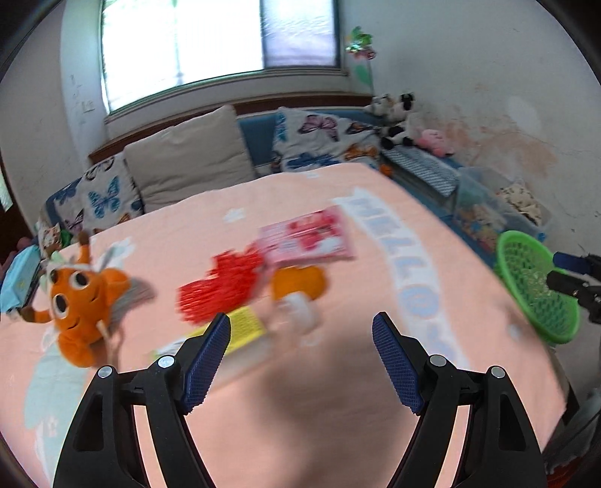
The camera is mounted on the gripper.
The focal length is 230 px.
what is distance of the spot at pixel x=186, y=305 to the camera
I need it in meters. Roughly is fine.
0.23 meters
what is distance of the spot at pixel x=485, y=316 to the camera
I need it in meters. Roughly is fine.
0.22 meters
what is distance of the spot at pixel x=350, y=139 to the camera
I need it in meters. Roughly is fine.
1.09 meters
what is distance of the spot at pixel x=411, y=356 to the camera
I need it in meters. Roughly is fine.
0.08 meters
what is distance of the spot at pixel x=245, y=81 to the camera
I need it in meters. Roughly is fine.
1.38 meters
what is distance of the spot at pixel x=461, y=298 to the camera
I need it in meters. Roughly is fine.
0.25 meters
